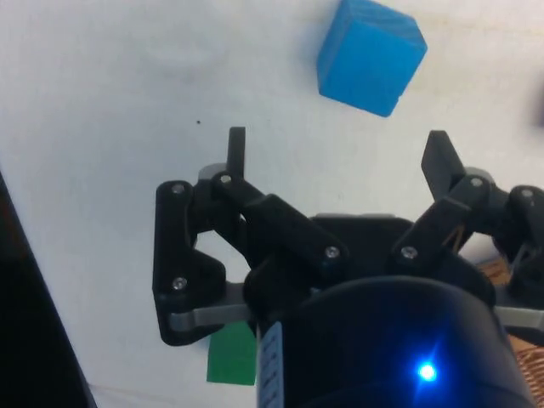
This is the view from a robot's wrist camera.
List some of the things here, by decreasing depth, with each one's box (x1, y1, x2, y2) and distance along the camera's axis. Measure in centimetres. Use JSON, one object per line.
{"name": "green block", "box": [207, 322, 256, 385], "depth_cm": 51.1}
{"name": "blue cube", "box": [317, 0, 427, 116], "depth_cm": 30.0}

